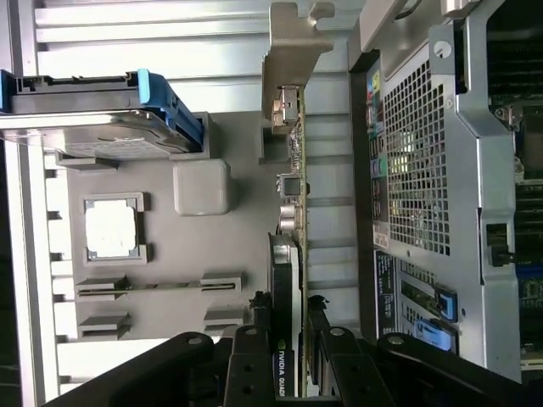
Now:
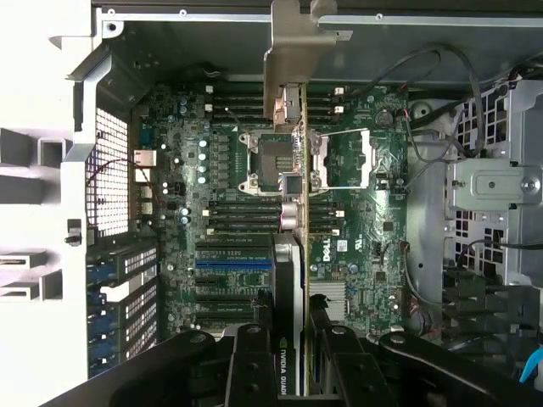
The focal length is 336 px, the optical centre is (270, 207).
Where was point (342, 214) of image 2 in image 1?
out of view
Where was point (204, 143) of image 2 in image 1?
hidden
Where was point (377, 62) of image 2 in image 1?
out of view
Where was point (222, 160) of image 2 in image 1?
hidden
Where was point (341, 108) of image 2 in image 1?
out of view
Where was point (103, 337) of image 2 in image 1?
hidden
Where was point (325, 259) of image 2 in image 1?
out of view
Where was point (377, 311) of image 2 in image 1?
out of view
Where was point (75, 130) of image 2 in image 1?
[460, 92]
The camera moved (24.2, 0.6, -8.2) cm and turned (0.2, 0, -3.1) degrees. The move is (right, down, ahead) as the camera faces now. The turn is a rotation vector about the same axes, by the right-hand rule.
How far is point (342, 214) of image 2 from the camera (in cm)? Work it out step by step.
Match in image 1: out of view, so can't triangulate
Depth by eye ≈ 36.7 cm
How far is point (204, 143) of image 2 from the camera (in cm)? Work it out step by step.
Match in image 1: hidden, so can't triangulate
Depth by eye ≈ 37.4 cm
